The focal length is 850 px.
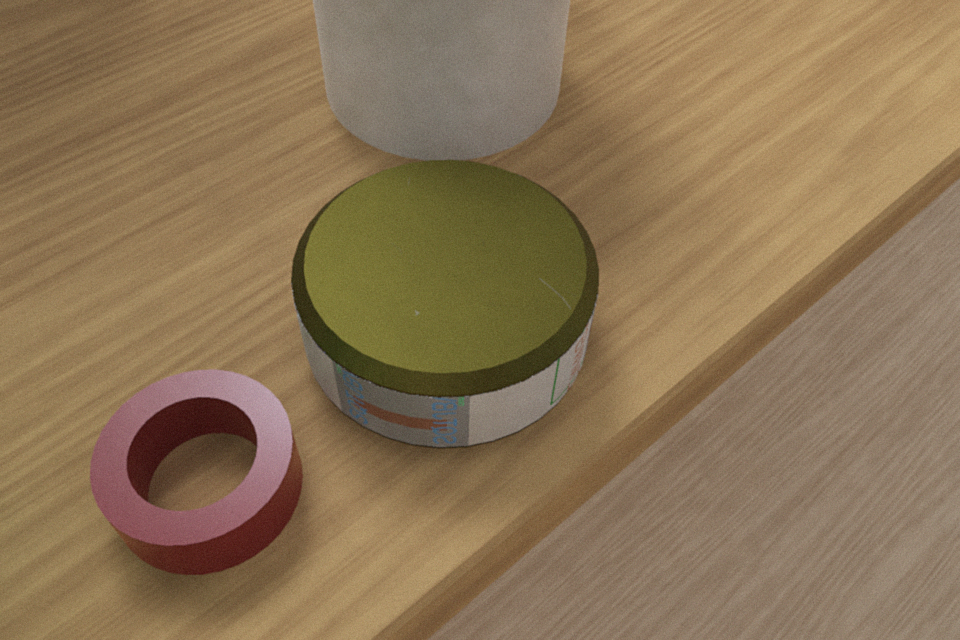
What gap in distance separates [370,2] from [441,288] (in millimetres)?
99

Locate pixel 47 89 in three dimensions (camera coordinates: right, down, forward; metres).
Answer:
(-0.165, -0.088, 0.326)

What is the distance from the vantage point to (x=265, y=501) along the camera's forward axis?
206 mm

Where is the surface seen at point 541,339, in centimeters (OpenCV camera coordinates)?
(1.6, 0.5, 21.7)

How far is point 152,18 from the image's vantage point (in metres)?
0.355

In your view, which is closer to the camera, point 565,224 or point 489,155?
point 565,224

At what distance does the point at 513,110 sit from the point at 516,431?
122mm

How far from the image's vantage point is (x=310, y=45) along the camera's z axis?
13.65 inches

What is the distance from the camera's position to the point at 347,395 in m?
0.227

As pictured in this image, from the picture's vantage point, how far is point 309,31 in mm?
352

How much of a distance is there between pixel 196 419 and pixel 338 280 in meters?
0.054

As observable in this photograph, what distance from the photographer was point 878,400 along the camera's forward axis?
1.118 m

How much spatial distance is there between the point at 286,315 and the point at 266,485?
70 mm

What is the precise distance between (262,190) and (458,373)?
0.410ft

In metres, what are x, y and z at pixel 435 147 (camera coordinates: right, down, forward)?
(-0.016, -0.061, 0.302)

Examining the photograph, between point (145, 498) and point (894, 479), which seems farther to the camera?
point (894, 479)

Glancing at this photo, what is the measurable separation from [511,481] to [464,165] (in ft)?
0.308

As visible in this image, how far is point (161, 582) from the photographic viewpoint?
213 millimetres

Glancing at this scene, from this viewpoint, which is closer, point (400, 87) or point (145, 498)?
point (145, 498)

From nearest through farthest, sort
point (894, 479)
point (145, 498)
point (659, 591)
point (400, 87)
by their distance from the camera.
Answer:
point (145, 498)
point (400, 87)
point (659, 591)
point (894, 479)

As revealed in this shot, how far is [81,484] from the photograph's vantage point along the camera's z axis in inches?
8.97

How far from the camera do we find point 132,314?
0.262m

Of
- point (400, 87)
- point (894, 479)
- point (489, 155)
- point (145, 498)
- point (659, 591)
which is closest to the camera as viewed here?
point (145, 498)
